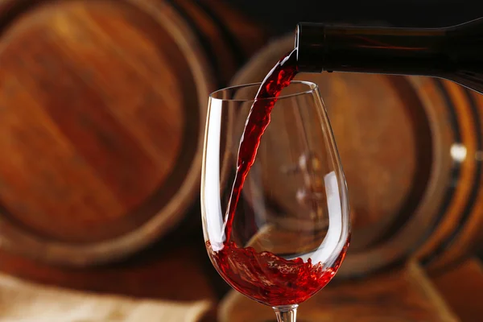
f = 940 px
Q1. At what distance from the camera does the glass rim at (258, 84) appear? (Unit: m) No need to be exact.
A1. approximately 0.64 m

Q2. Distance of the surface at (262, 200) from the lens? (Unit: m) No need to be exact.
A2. approximately 0.63 m

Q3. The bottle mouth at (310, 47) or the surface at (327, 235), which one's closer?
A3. the bottle mouth at (310, 47)

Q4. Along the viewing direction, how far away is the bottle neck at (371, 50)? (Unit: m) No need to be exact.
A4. approximately 0.52 m

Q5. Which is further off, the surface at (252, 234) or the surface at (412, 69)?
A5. the surface at (252, 234)

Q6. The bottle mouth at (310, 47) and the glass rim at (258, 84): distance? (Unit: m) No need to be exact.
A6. approximately 0.11 m

